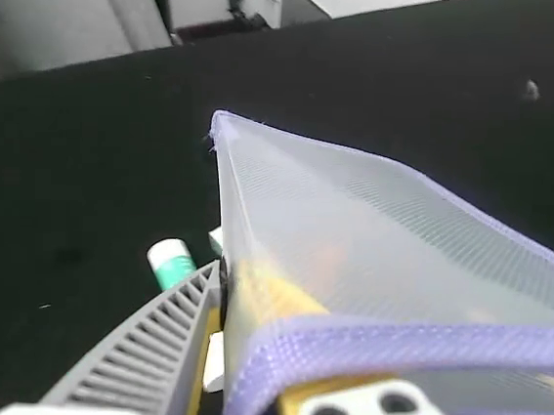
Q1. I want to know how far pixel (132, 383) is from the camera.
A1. Approximately 0.085 metres

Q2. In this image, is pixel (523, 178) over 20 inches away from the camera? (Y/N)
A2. N

